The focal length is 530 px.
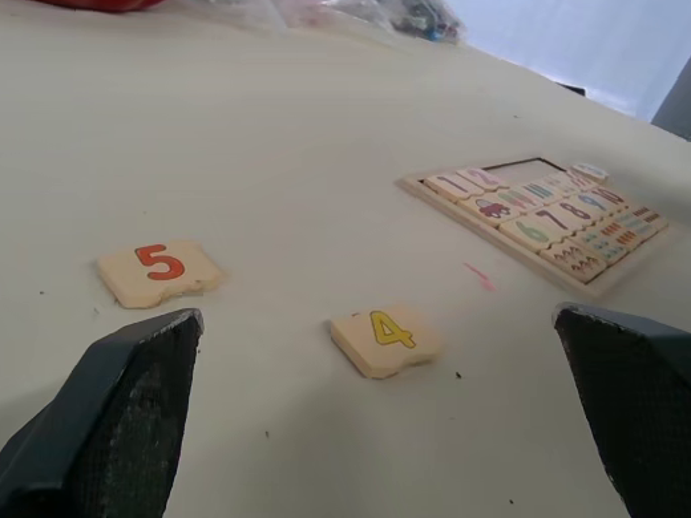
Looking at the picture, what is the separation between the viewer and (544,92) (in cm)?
77.1

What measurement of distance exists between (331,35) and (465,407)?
2.024 ft

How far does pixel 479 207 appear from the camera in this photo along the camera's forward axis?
1.004ft

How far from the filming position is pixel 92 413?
0.060 m

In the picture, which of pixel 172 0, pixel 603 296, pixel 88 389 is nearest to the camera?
pixel 88 389

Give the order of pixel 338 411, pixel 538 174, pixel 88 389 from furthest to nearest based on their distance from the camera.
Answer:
pixel 538 174 > pixel 338 411 > pixel 88 389

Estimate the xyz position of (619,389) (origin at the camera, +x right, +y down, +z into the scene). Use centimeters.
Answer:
(4.4, 2.1, 8.4)

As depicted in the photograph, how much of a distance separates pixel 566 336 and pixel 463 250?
6.30 inches

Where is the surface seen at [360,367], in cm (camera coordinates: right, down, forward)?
(0.5, 3.4, 16.5)

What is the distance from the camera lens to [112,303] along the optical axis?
0.158 metres

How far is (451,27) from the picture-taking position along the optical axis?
2.850 feet

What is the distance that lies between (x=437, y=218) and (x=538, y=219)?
7.3cm

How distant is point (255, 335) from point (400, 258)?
0.301ft

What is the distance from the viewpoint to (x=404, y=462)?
139 millimetres

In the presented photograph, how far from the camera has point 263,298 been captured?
0.182m

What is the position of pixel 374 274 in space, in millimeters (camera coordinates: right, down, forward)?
(12, 6, 216)

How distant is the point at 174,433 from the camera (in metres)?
0.086

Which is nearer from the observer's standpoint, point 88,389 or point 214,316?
point 88,389

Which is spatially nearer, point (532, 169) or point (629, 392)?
point (629, 392)

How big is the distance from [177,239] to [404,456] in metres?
0.114

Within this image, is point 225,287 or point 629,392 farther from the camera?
point 225,287

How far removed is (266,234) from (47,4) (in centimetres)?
37.8

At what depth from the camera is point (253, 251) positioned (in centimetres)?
20.5
